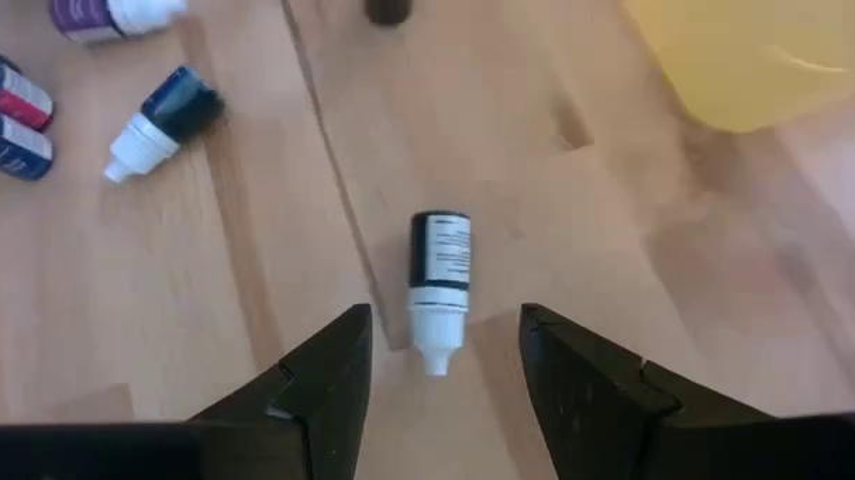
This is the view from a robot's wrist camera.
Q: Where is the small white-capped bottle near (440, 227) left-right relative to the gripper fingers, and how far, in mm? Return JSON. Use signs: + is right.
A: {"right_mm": -2}
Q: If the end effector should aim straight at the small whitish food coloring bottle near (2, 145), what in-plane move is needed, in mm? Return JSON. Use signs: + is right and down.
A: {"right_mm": -152, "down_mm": -34}
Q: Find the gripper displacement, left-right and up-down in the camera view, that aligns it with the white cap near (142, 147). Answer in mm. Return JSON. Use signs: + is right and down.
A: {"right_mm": -103, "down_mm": -34}
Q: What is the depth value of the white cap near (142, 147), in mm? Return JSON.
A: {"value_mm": 156}
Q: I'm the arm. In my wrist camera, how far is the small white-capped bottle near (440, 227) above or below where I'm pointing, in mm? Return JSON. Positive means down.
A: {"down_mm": -15}
